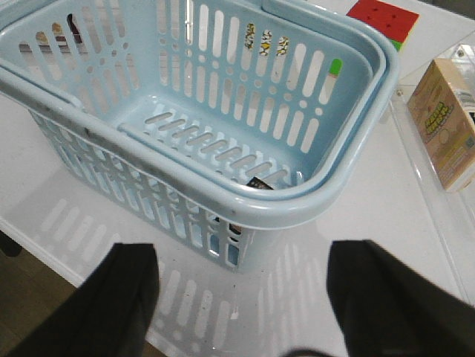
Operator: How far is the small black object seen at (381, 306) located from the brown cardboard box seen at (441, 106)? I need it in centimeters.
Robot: 45.3 centimeters
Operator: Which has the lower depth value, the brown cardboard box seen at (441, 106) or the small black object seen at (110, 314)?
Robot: the small black object
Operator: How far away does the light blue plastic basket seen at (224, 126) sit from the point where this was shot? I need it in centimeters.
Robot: 48.3 centimeters
